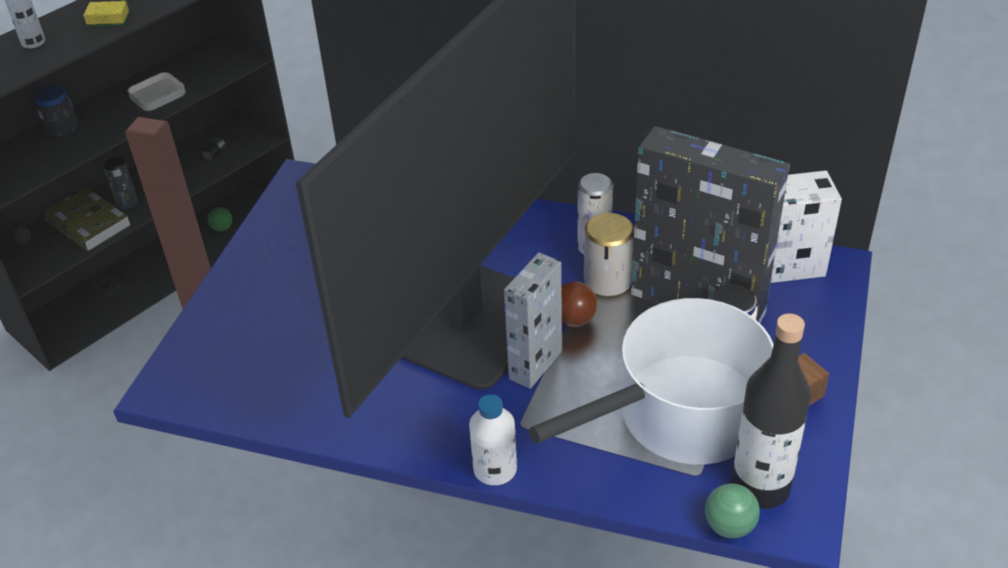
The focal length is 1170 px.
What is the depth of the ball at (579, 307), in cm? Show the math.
True size ~ 6.4 cm
Edge pixels: (579, 282), (579, 326)
Size in the image = 326 - 282 = 44 px
Depth = focal length * true size / size in the image = 1170 * 6.4 / 44 = 170.2 cm
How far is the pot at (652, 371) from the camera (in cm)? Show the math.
True size ~ 19.7 cm
Edge pixels: (643, 444), (662, 304)
Size in the image = sqrt((662 - 643)**2 + (444 - 304)**2) = 141 px
Depth = focal length * true size / size in the image = 1170 * 19.7 / 141 = 163.5 cm
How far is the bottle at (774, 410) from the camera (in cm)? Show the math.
True size ~ 7.3 cm
Edge pixels: (743, 404), (805, 417)
Size in the image = sqrt((805 - 743)**2 + (417 - 404)**2) = 63 px
Depth = focal length * true size / size in the image = 1170 * 7.3 / 63 = 135.6 cm
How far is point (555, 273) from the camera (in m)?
1.585
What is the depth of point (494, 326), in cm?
174.2
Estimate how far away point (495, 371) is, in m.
1.676
